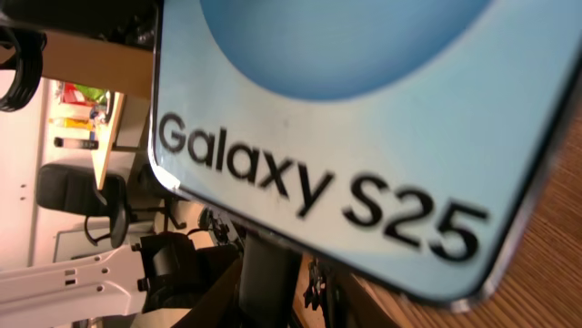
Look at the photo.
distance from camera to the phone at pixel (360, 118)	4.4 centimeters
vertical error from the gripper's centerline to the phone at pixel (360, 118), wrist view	up 5.9 centimeters
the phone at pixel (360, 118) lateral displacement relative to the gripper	right 1.1 centimeters
